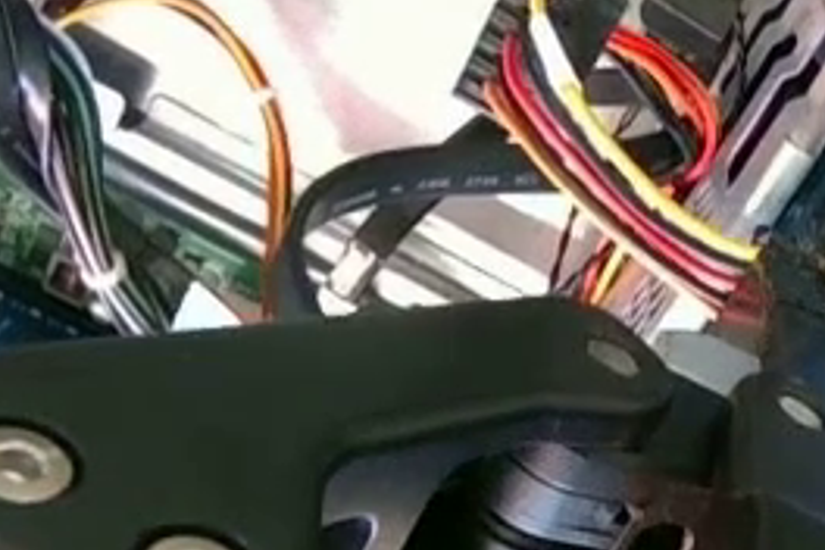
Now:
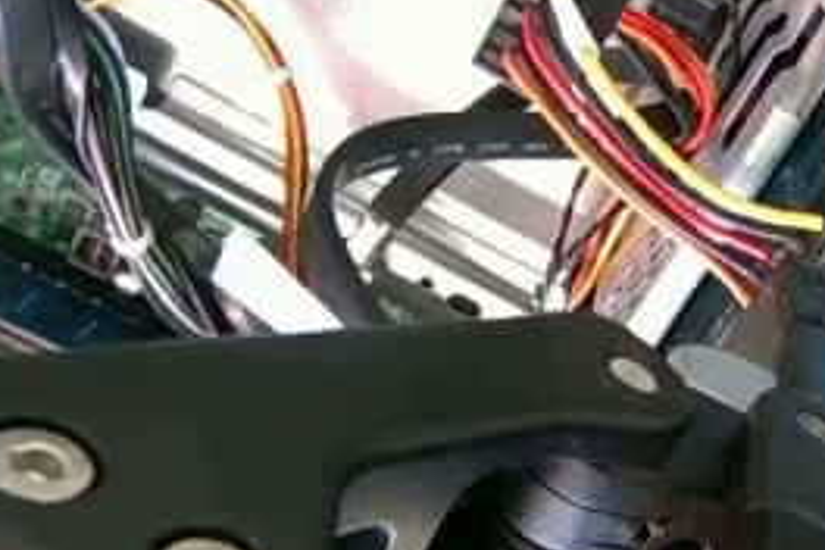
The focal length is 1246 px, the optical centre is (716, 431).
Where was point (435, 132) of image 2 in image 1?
[416, 167]
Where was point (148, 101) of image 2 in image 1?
[125, 122]
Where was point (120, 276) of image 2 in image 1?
[94, 304]
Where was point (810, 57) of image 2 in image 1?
[822, 86]
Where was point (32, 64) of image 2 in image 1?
out of view
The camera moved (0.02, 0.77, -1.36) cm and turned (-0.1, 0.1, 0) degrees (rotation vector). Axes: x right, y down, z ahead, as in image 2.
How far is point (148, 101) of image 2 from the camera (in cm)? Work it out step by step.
Match in image 1: (125, 122)
Lens distortion: small
Without the rotation = (125, 122) rotated by (0.1, -0.1, 0) degrees = (122, 119)
Parallax in x = 122 - 148 = -26 px
Pixels from centre = 122 - 716 = -594 px
Depth = (focal length * move right - pixels from centre * move ahead) / parallax = (1246 * 0.02 - (-594) * (-1.36)) / (-26) = (24.92 - 807.84) / (-26) = -782.92 / (-26) = 30.1 cm
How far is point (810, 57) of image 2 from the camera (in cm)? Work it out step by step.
Match in image 1: (822, 86)
Lens distortion: small
Without the rotation = (822, 86) rotated by (0.1, -0.1, 0) degrees = (820, 84)
Parallax in y = 84 - 57 = 27 px
Pixels from centre = 84 - 431 = -347 px
Depth = (focal length * move down - pixels from centre * move ahead) / parallax = (1246 * 0.77 - (-347) * (-1.36)) / 27 = (959.42 - 471.92) / 27 = 487.5 / 27 = 18.1 cm
